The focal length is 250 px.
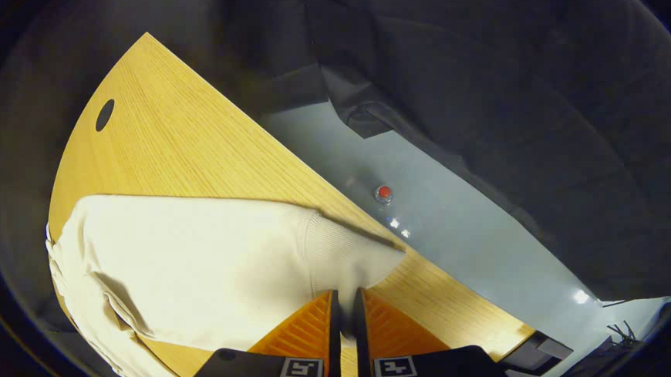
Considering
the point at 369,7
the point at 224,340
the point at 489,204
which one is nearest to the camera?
the point at 224,340

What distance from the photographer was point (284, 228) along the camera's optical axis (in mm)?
160

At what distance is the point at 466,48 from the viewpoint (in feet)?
1.10

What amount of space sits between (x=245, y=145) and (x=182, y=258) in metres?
0.12

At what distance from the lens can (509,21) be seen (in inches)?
8.23

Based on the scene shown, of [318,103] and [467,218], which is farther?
[318,103]

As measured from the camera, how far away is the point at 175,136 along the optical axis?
18.9cm

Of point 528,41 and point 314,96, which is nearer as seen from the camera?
point 528,41

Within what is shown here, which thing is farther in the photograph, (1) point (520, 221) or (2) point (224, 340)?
(1) point (520, 221)

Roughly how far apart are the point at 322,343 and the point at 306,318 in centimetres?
2.4

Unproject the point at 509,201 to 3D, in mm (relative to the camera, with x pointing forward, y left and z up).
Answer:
(685, -584, -57)

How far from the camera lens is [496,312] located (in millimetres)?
125

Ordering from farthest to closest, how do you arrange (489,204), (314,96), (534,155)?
(314,96)
(489,204)
(534,155)

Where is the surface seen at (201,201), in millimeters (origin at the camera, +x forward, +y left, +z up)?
(171, 103, -12)

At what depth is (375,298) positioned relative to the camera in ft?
0.43

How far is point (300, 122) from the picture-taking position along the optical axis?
3.446ft

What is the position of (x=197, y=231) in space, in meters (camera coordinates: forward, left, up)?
(0.171, 0.109, -0.039)

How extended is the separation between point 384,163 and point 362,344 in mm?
914

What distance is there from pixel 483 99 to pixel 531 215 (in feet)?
1.66

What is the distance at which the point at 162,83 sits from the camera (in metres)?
0.21

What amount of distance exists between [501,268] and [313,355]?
1.01m

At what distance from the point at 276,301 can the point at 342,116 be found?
93.4cm

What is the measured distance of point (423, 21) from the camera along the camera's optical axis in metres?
0.33
